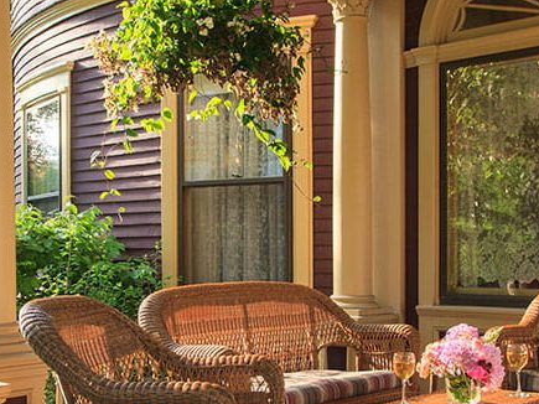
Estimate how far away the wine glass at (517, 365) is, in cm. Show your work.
Endpoints: (522, 343), (518, 395)
Actual span ≈ 22.9 cm
Span in pixels = √((522 - 518)² + (395 - 343)²) = 52 px
Focal length ≈ 880 px
Distance = focal length · actual span / span in pixels = 880 · 22.9 / 52 = 387.5 cm
